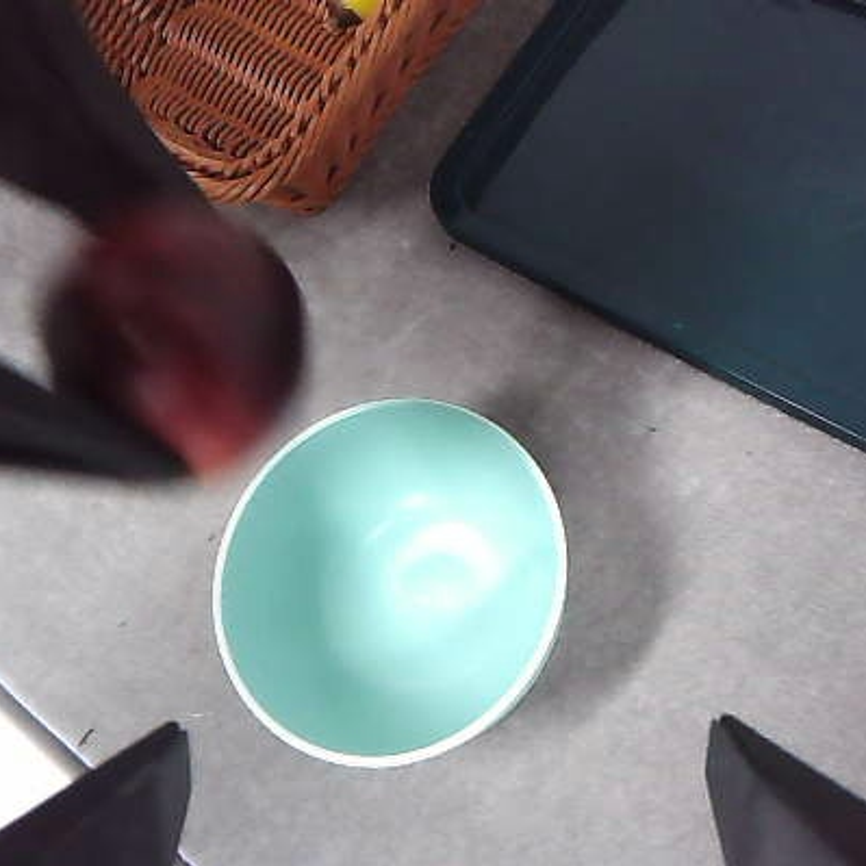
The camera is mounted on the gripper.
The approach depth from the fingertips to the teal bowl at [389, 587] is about 23.0 cm.
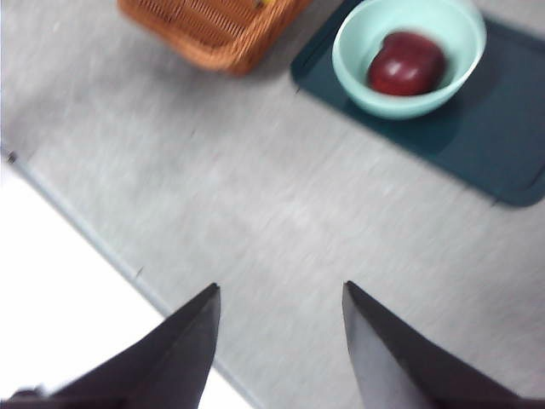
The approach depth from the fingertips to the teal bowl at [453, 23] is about 27.4 cm.
